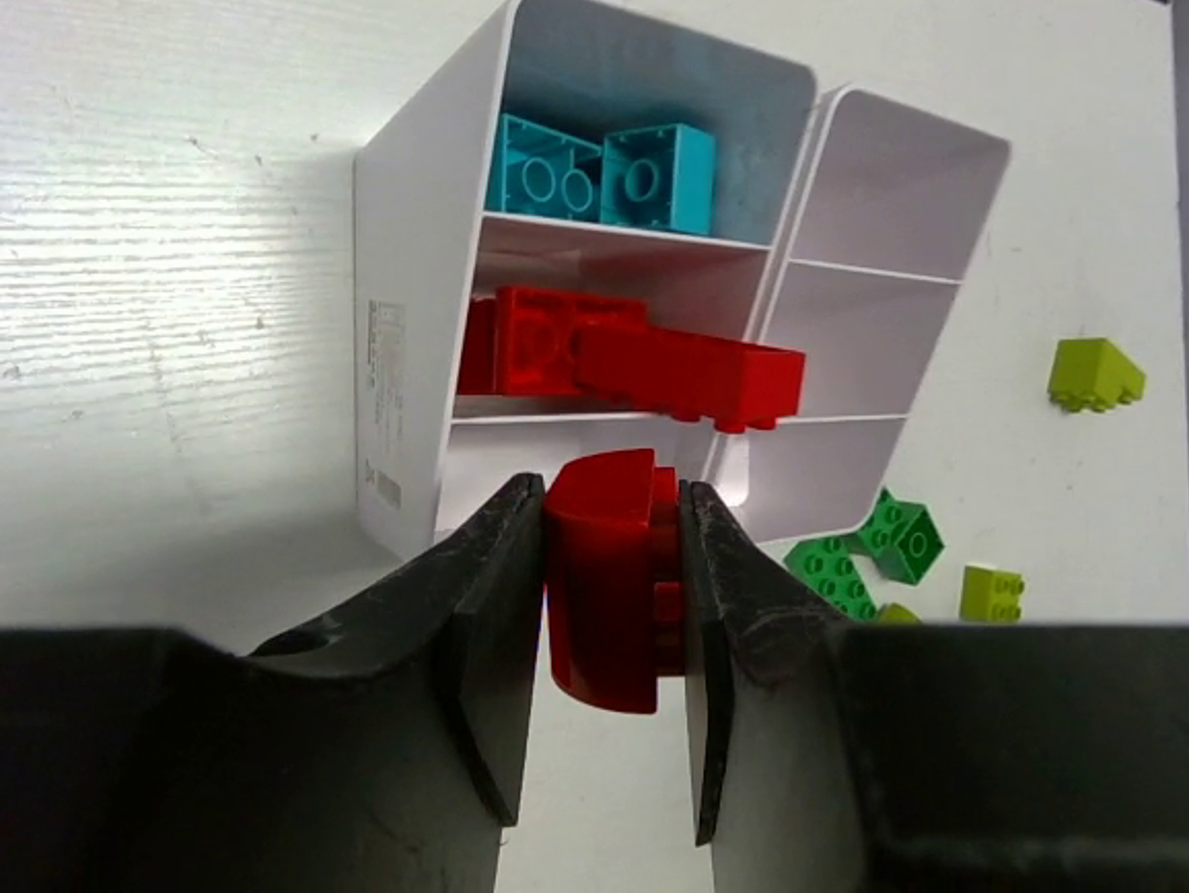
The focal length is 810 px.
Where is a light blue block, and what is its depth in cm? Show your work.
Pixel: (661, 167)
Edges: (604, 175), (713, 180)
Apparent size = sqrt((713 - 604)^2 + (180 - 175)^2) = 109 px
True size ≈ 3.6 cm
Distance from the camera = focal length * true size / apparent size = 810 * 3.6 / 109 = 26.8 cm
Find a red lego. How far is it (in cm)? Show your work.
Pixel: (688, 377)
Edges: (577, 359), (799, 399)
Apparent size = sqrt((799 - 577)^2 + (399 - 359)^2) = 226 px
True size ≈ 6.6 cm
Distance from the camera = focal length * true size / apparent size = 810 * 6.6 / 226 = 23.7 cm
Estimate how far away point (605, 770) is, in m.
0.349
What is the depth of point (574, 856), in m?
0.341
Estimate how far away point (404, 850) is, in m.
0.070
